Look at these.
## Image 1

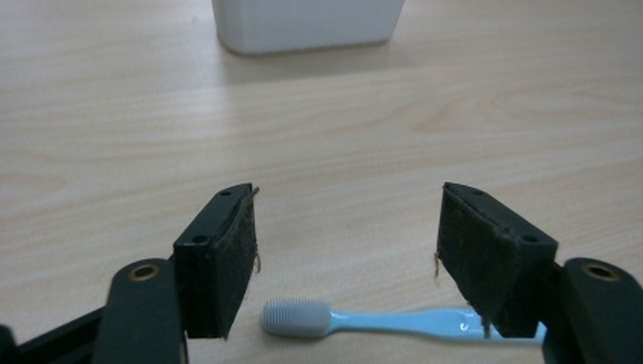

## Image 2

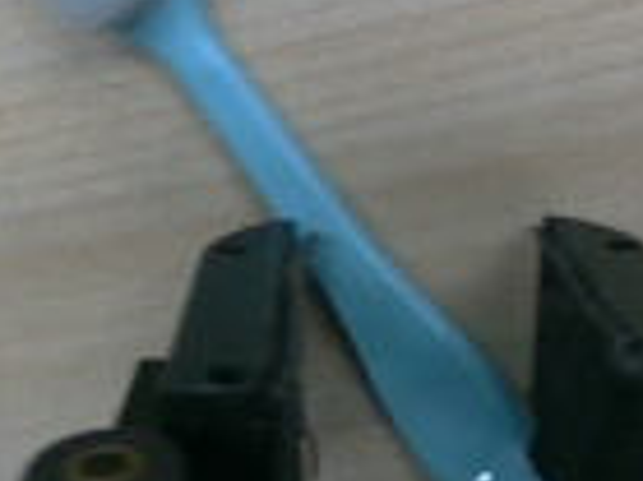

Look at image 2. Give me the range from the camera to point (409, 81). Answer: around 10.7 cm
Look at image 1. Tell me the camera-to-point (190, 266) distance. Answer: around 6.7 cm
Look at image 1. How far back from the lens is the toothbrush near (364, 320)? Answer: around 13.9 cm
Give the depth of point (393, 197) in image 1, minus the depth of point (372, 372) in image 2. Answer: 8.0 cm
